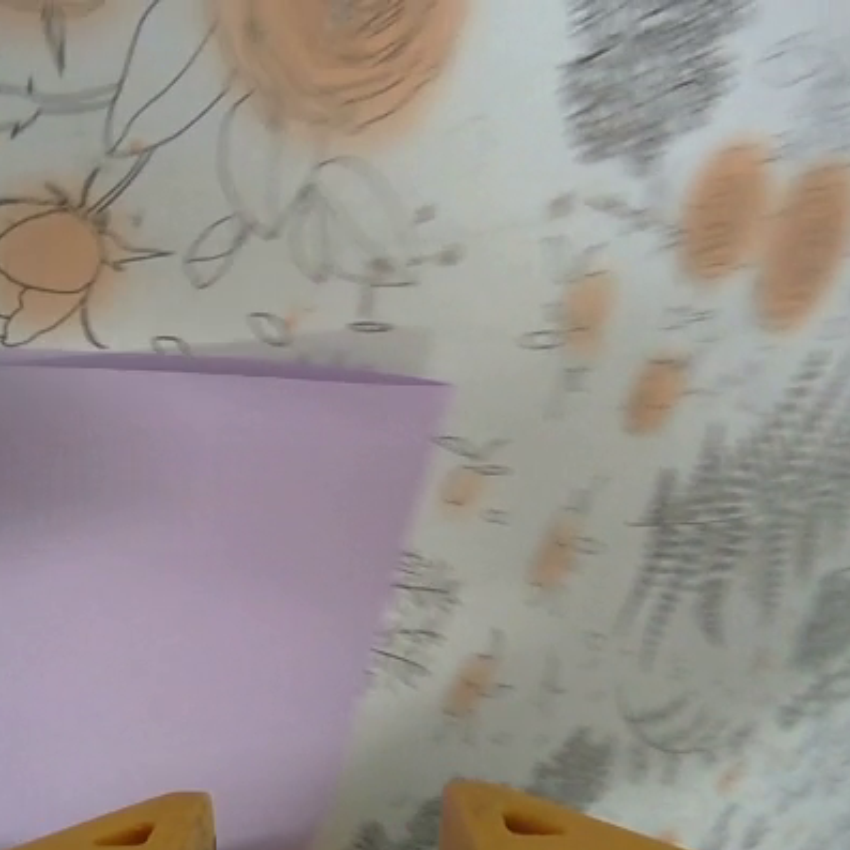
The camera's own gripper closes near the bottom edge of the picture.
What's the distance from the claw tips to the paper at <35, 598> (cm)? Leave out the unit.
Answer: 5.3
